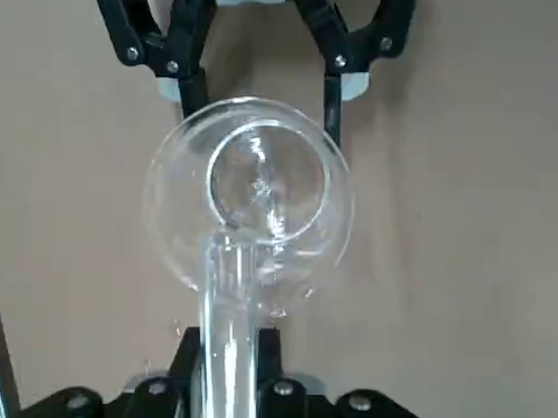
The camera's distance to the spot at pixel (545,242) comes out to 0.25 m.
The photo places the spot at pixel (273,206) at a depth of 0.22 m.
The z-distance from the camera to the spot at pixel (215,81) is 0.25 m.
